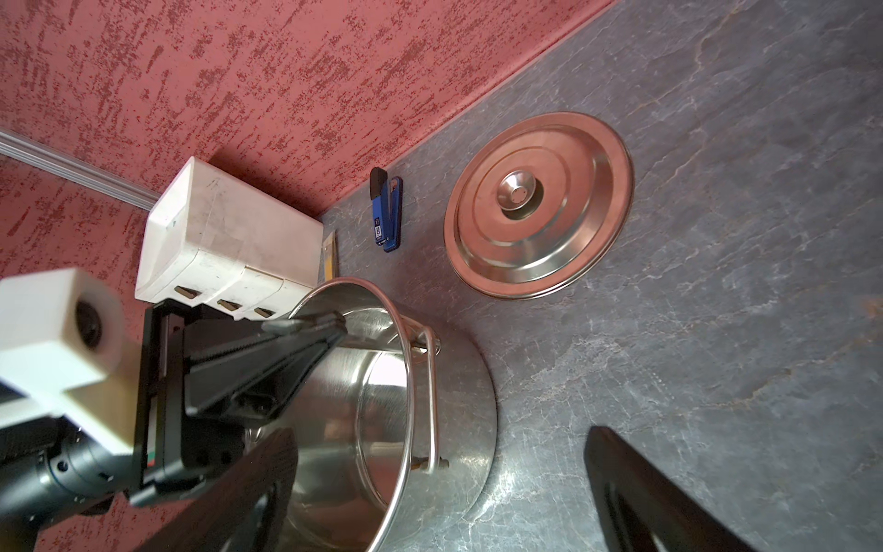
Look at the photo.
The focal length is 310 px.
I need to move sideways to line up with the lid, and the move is 13.3cm to the right.
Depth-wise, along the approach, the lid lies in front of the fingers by 33.6cm.
